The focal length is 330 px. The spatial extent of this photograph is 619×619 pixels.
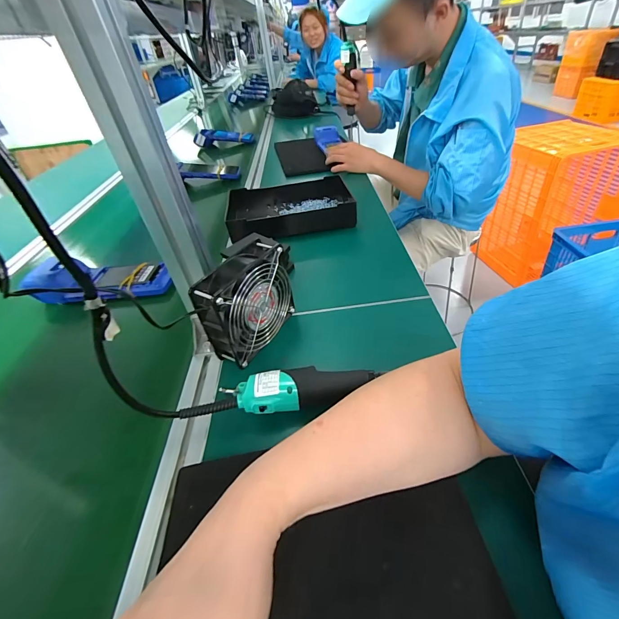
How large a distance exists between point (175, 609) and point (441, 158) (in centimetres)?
88.4

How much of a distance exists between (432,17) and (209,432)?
86.0 centimetres

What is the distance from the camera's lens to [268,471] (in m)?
0.223

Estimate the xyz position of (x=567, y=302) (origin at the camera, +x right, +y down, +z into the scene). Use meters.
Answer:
(0.175, -0.005, 0.204)

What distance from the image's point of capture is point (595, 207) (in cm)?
129.7

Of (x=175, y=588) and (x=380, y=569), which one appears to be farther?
(x=380, y=569)

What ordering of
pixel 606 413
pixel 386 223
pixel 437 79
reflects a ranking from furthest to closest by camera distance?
pixel 437 79
pixel 386 223
pixel 606 413

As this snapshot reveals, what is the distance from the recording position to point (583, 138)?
3.670ft

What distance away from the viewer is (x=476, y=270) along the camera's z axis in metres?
1.516

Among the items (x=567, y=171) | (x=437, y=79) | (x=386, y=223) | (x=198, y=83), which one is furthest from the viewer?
(x=198, y=83)

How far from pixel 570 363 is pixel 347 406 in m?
0.153

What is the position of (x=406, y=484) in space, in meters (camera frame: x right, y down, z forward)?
(0.078, 0.134, 0.265)

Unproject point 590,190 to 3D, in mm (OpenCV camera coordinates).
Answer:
(1256, -530, 1294)

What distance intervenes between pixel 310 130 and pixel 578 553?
1.323 meters

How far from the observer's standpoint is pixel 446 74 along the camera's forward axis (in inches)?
27.57

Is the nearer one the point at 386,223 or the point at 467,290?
the point at 386,223

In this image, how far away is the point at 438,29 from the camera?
645 mm

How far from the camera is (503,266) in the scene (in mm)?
1477

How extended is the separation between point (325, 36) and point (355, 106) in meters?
1.569

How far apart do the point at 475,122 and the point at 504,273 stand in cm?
101.4

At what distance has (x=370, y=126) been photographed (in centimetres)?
101.9

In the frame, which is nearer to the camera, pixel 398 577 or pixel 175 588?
pixel 175 588

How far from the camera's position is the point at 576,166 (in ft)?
4.304
